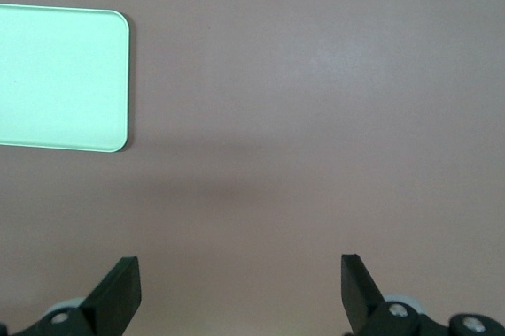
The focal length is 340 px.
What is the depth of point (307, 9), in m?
0.62
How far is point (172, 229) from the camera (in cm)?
68.1
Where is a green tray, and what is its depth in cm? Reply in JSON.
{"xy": [53, 64], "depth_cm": 64.7}
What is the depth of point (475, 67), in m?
0.62
